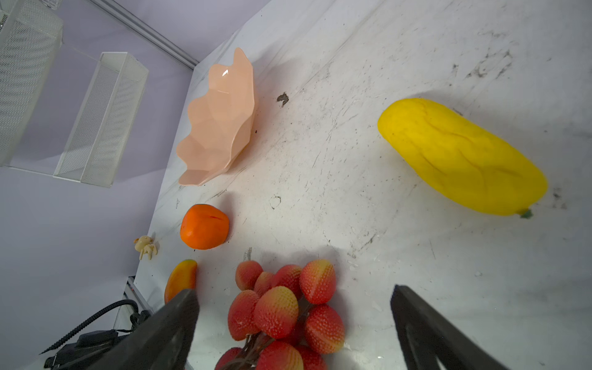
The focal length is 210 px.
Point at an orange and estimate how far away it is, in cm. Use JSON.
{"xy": [206, 224], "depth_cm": 33.0}
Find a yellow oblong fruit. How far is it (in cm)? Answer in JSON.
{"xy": [467, 163], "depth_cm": 13.3}
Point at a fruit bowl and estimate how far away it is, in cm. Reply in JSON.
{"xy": [220, 113], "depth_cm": 46.6}
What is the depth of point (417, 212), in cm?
18.6
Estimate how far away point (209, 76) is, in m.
0.442
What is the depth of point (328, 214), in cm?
24.4
